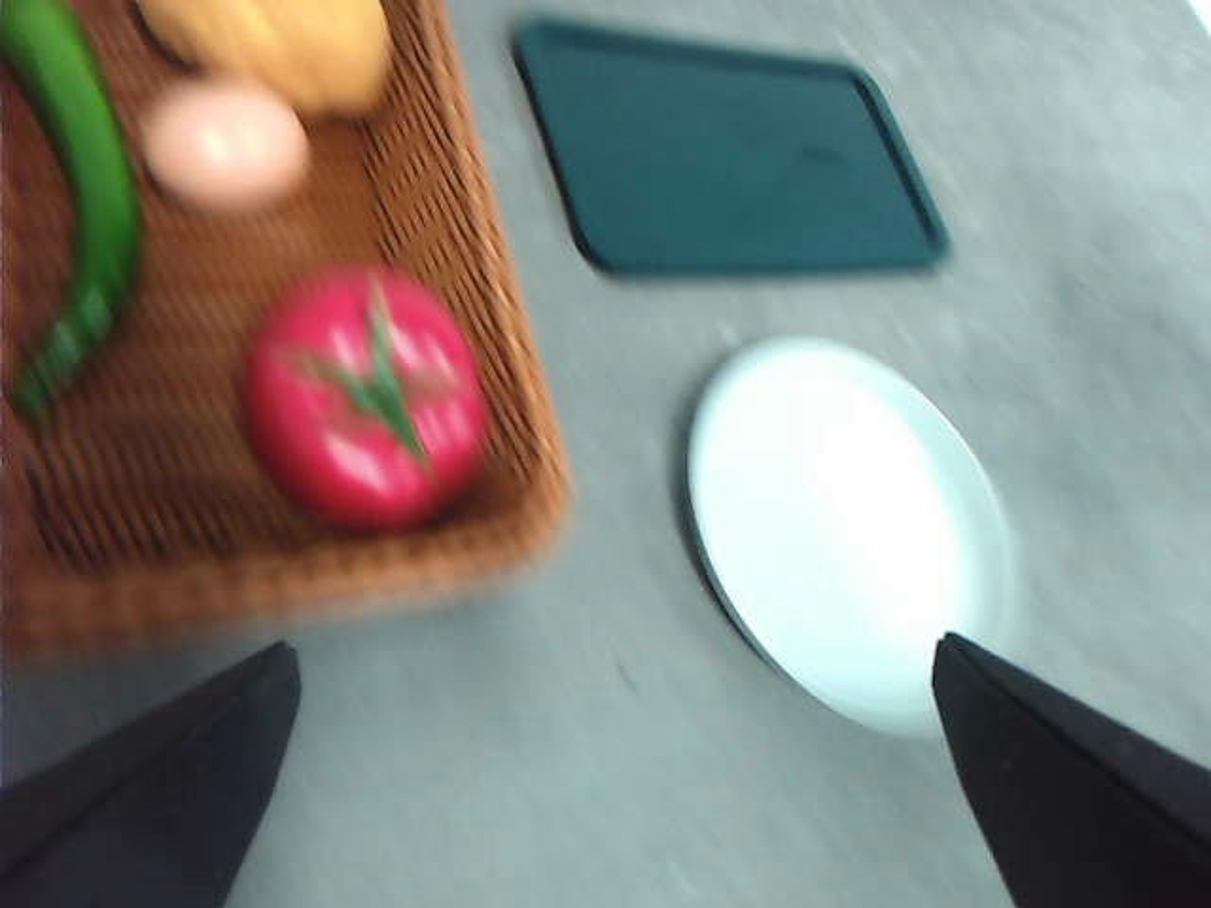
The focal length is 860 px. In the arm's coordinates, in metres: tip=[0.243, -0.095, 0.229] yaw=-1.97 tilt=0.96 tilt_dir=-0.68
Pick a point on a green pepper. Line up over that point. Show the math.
Green pepper: at (86, 210)
Where the gripper would land: (396, 850)
Gap right in the picture ≈ -0.140 m
Gap up in the picture ≈ 0.191 m
Picture right, in the arm's axes = (cos(yaw), sin(yaw)) = (cos(-1.97), sin(-1.97)) = (-0.389, -0.921)
Picture up, in the arm's axes = (-sin(yaw), cos(yaw)) = (0.921, -0.389)
Move = gap right × picture right + gap up × picture up = -0.140 × (-0.389, -0.921) + 0.191 × (0.921, -0.389) = (0.230, 0.055) m
Target = tip + move = (0.243, -0.095) + (0.230, 0.055) = (0.473, -0.040) m
Distance to move = √(0.230² + 0.055²) = 0.236 m
Lined up before moving (within 0.02 m)? 0.236 ≥ 0.02, so no
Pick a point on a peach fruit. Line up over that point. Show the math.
Peach fruit: at (226, 142)
Where the gripper would land: (396, 850)
Gap right in the picture ≈ -0.103 m
Gap up in the picture ≈ 0.229 m
Picture right, in the arm's axes = (cos(yaw), sin(yaw)) = (cos(-1.97), sin(-1.97)) = (-0.389, -0.921)
Picture up, in the arm's axes = (-sin(yaw), cos(yaw)) = (0.921, -0.389)
Move = gap right × picture right + gap up × picture up = -0.103 × (-0.389, -0.921) + 0.229 × (0.921, -0.389) = (0.251, 0.006) m
Target = tip + move = (0.243, -0.095) + (0.251, 0.006) = (0.494, -0.089) m
Distance to move = √(0.251² + 0.006²) = 0.251 m
Lined up before moving (within 0.02 m)? 0.251 ≥ 0.02, so no
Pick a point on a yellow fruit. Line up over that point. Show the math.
Yellow fruit: at (275, 44)
Where the gripper would land: (396, 850)
Gap right in the picture ≈ -0.094 m
Gap up in the picture ≈ 0.271 m
Picture right, in the arm's axes = (cos(yaw), sin(yaw)) = (cos(-1.97), sin(-1.97)) = (-0.389, -0.921)
Picture up, in the arm's axes = (-sin(yaw), cos(yaw)) = (0.921, -0.389)
Move = gap right × picture right + gap up × picture up = -0.094 × (-0.389, -0.921) + 0.271 × (0.921, -0.389) = (0.286, -0.019) m
Target = tip + move = (0.243, -0.095) + (0.286, -0.019) = (0.529, -0.114) m
Distance to move = √(0.286² + (-0.019)²) = 0.287 m
Lined up before moving (within 0.02 m)? 0.287 ≥ 0.02, so no
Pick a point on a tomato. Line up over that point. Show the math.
Tomato: at (362, 392)
Where the gripper would land: (396, 850)
Gap right in the picture ≈ -0.040 m
Gap up in the picture ≈ 0.122 m
Picture right, in the arm's axes = (cos(yaw), sin(yaw)) = (cos(-1.97), sin(-1.97)) = (-0.389, -0.921)
Picture up, in the arm's axes = (-sin(yaw), cos(yaw)) = (0.921, -0.389)
Move = gap right × picture right + gap up × picture up = -0.040 × (-0.389, -0.921) + 0.122 × (0.921, -0.389) = (0.128, -0.011) m
Target = tip + move = (0.243, -0.095) + (0.128, -0.011) = (0.371, -0.106) m
Distance to move = √(0.128² + (-0.011)²) = 0.128 m
Lined up before moving (within 0.02 m)? 0.128 ≥ 0.02, so no
